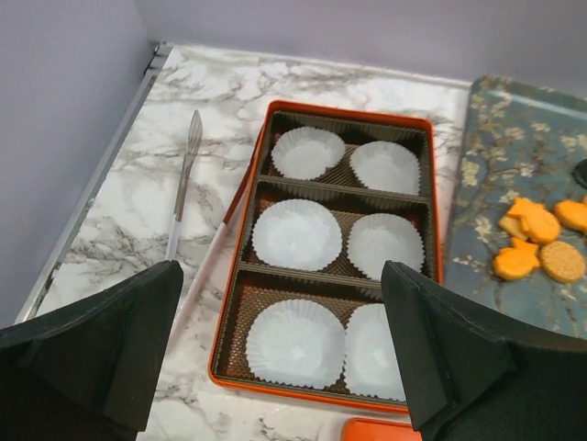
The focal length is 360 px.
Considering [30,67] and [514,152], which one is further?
[514,152]

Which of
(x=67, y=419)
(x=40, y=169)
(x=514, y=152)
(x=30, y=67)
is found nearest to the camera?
(x=67, y=419)

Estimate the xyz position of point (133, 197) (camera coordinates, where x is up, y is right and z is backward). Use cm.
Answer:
(3.3, -19.6, -43.0)

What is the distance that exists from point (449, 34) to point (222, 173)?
366 mm

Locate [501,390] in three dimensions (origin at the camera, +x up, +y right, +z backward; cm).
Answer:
(-3.0, 3.8, -6.5)

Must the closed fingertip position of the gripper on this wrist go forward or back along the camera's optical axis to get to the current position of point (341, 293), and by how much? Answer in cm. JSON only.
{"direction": "forward", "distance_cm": 21.3}

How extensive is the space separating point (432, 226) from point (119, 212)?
35.1cm

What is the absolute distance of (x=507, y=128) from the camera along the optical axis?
0.500 m

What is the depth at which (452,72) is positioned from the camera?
1.777 ft

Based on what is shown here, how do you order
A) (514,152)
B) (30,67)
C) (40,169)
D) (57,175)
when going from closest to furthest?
(30,67) → (40,169) → (57,175) → (514,152)

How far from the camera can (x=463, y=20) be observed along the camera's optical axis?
0.473 m

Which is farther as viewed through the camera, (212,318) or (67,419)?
(212,318)

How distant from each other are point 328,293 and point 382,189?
5.72 inches

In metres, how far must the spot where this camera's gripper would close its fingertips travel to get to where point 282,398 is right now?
0.234

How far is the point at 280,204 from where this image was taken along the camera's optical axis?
0.404 meters

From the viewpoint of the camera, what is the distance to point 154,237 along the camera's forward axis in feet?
1.332

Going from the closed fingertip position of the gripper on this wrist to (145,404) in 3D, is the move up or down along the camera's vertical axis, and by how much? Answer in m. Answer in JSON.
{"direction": "down", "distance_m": 0.040}

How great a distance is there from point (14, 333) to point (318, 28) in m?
0.547

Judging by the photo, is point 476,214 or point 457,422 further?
point 476,214

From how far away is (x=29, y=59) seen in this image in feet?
1.191

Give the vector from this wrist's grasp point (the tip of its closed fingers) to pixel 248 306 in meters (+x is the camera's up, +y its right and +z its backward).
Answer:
(-0.064, -0.043, -0.217)

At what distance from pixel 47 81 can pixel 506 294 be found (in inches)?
21.67

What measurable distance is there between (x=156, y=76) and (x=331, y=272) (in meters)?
0.404

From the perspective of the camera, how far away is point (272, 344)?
0.350 meters

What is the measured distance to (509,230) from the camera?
413 millimetres

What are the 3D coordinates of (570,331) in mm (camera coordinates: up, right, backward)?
(-110, 285, -369)

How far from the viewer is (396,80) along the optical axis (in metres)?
0.544
